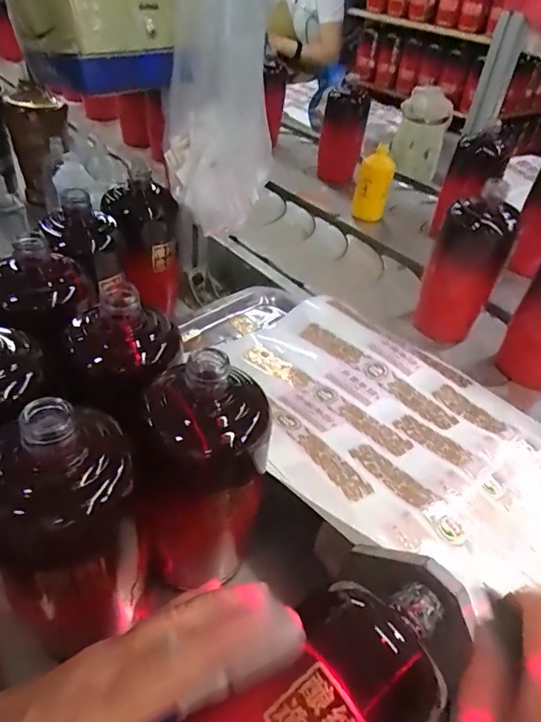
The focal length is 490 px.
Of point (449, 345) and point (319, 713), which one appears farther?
point (449, 345)

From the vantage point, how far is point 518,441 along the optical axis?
0.45 m

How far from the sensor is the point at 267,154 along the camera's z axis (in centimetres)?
56.2

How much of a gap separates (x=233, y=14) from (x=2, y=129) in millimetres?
467

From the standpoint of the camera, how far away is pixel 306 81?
156.9 cm

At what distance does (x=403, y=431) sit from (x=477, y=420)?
7.9 centimetres

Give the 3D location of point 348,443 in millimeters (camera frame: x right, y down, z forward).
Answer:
(67, 71, 419)

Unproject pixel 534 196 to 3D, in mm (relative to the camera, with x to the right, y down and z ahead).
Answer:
(383, -239, 709)

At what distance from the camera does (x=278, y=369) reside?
0.49 m

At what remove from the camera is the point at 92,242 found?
43.4 cm

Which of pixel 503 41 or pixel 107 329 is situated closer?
pixel 107 329

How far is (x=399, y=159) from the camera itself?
3.432 ft

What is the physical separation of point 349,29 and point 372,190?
1757mm

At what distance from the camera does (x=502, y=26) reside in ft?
2.69

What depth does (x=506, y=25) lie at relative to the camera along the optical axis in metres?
0.81

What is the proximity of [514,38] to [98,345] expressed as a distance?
90.4cm

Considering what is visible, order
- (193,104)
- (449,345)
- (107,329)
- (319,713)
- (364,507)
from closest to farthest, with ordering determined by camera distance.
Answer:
(319,713), (107,329), (364,507), (193,104), (449,345)

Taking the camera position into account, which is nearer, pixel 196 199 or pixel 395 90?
pixel 196 199

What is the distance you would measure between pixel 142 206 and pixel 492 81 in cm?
72.6

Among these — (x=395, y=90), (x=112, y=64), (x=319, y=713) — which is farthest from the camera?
(x=395, y=90)

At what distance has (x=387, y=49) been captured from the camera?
1.51 m

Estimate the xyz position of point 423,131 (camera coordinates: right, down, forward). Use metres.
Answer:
(0.319, -0.478, 1.015)

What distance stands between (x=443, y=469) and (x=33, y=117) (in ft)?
2.41
